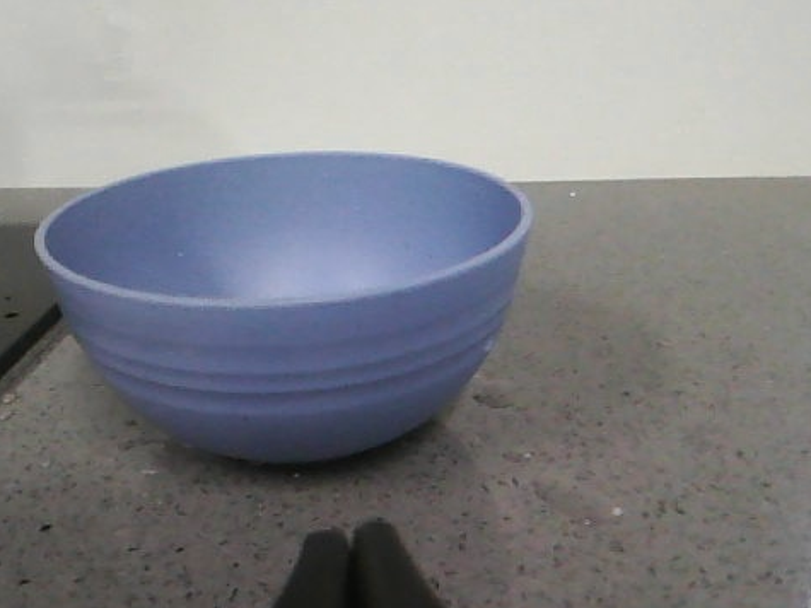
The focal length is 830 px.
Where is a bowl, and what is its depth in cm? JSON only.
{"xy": [284, 306], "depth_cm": 19.3}
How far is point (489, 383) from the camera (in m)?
0.31
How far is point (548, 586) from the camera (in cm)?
21.1
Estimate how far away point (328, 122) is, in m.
0.54
